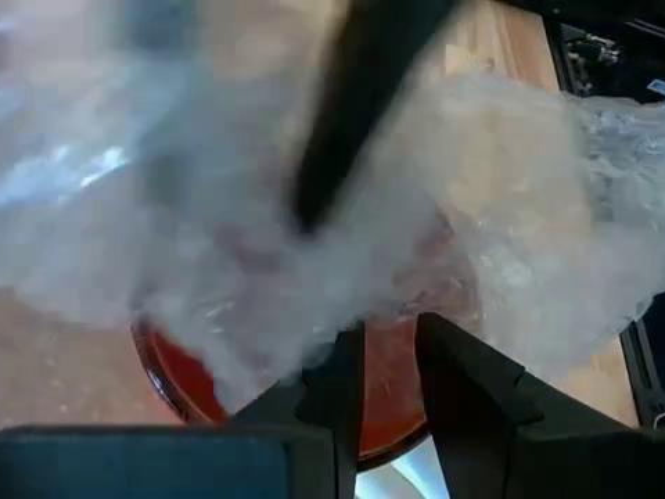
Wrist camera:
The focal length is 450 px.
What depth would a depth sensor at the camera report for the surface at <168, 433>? 35 mm from the camera.
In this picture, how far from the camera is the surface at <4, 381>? About 195 mm.
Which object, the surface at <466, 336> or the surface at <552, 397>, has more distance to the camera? My answer is the surface at <466, 336>.
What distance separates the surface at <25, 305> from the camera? Maybe 213 mm.
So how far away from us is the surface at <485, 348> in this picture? Close to 83 mm.
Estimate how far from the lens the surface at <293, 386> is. Roughly 68 mm from the viewpoint.
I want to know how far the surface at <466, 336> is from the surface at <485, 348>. They're about 6 mm apart.
